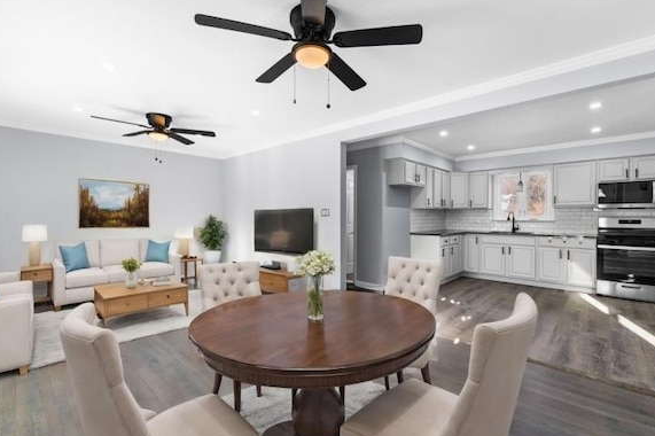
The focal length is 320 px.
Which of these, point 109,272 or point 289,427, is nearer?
point 289,427

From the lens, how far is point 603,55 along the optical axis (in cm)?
253

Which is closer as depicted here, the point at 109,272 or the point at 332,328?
the point at 332,328

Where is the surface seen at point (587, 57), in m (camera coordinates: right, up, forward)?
(2.19, 1.34, 2.60)

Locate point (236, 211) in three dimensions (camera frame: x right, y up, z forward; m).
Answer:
(-1.90, 0.13, 6.86)

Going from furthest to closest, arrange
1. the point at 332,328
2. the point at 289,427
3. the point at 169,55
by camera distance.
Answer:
the point at 169,55 > the point at 289,427 > the point at 332,328

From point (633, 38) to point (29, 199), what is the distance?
297 inches

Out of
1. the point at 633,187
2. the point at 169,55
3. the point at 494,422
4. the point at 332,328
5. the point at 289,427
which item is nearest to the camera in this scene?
the point at 494,422

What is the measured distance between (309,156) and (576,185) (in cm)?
469

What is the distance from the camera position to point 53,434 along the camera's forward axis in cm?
200

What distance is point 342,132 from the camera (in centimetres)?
469

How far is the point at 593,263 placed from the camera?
5.10m

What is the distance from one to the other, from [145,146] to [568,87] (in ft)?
21.5

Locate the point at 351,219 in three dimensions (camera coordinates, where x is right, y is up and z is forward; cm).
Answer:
(48, -4, 627)

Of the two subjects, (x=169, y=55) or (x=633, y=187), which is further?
(x=633, y=187)

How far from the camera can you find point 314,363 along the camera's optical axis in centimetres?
124

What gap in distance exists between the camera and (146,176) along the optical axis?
629 cm

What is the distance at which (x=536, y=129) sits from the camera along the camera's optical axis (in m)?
4.72

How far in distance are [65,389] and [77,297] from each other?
8.90 feet

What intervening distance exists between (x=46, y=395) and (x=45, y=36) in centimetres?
271

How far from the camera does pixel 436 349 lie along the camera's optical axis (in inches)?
123

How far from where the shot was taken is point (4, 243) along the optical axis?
4991 mm

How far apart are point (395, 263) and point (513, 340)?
67.8 inches
